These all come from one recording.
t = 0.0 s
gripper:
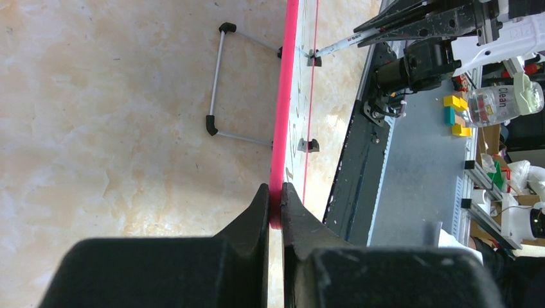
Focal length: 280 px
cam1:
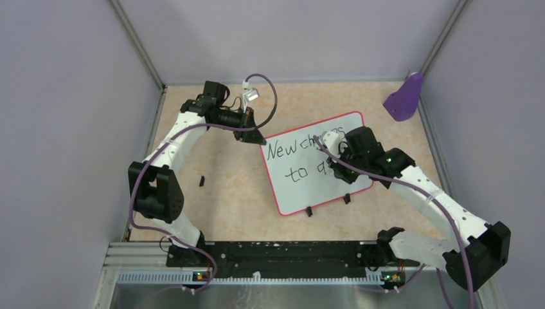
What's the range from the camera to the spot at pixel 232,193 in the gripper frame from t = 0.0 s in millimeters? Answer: 363 mm
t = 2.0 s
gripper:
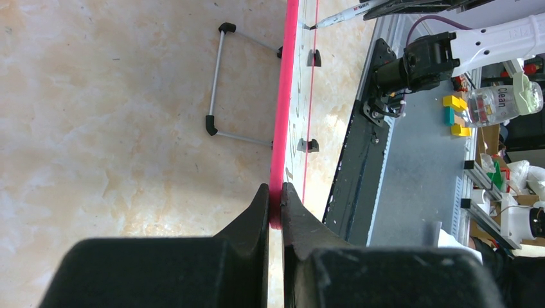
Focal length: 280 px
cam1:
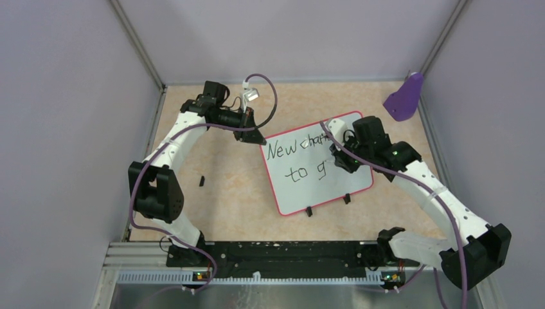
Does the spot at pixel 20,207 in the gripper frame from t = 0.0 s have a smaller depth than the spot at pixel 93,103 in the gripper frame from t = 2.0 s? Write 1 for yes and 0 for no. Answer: 1
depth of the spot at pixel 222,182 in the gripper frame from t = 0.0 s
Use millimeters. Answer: 355 mm
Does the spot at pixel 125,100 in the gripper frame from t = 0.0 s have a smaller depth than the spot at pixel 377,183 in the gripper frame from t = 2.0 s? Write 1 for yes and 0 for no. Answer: 1
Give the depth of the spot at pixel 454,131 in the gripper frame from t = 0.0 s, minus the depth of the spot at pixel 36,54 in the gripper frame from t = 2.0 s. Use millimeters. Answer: 554 mm
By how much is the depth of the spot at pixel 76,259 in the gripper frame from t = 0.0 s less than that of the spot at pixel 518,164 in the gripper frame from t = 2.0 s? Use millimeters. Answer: 2851 mm
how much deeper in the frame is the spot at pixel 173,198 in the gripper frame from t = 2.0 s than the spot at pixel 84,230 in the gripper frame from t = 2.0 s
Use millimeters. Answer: 54 mm
